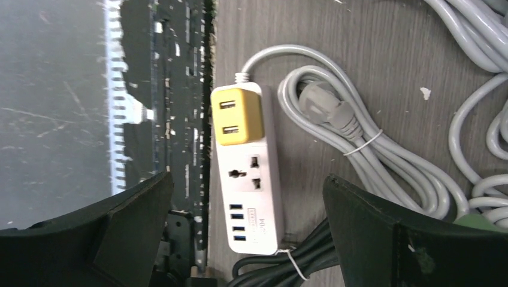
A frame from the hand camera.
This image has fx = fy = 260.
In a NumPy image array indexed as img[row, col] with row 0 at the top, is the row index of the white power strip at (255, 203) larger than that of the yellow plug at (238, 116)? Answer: yes
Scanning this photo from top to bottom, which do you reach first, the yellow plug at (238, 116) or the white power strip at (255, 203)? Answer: the yellow plug
